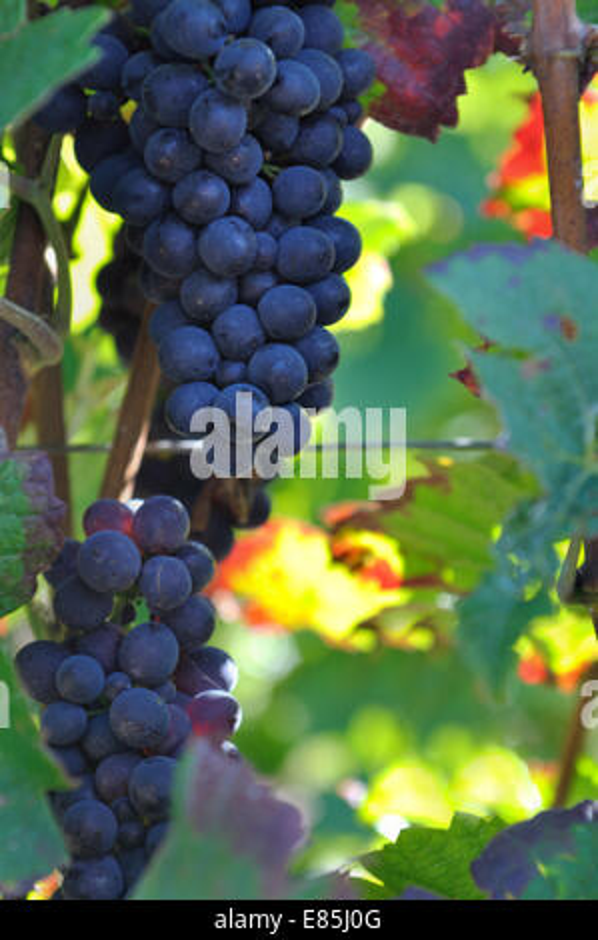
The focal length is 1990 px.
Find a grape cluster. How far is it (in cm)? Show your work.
Pixel: (129, 685)
Opposite edges: (105, 897), (145, 501)
Span in the image = √((145 − 105)² + (897 − 501)²) = 398 px
Actual span ≈ 9.9 cm
Distance from the camera = focal length × actual span / span in the image = 1990 × 9.9 / 398 = 49.5 cm
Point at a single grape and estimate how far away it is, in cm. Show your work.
Pixel: (153, 787)
Opposite edges: (147, 819), (157, 757)
Span in the image = √((157 − 147)² + (819 − 757)²) = 63 px
Actual span ≈ 1.5 cm
Distance from the camera = focal length × actual span / span in the image = 1990 × 1.5 / 63 = 47.4 cm
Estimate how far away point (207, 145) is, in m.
0.486
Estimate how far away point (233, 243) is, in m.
0.490
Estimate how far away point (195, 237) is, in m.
0.498
